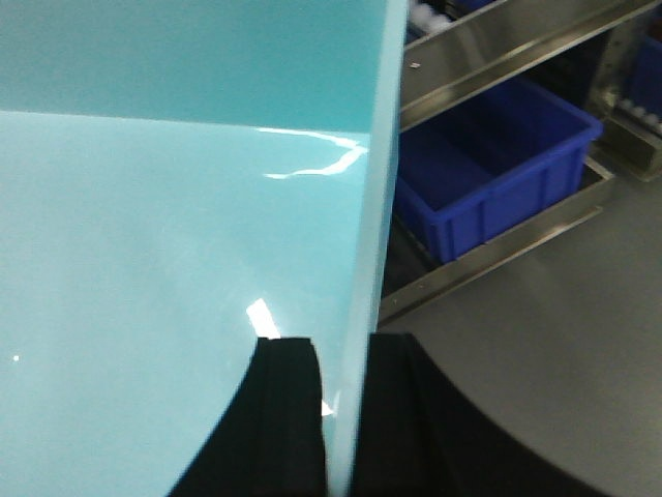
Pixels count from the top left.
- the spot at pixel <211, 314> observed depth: 8.0 inches.
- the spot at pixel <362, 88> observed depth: 9.4 inches.
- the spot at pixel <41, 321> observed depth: 8.2 inches.
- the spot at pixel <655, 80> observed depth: 50.6 inches.
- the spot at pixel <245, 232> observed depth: 8.4 inches.
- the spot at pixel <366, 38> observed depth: 9.0 inches.
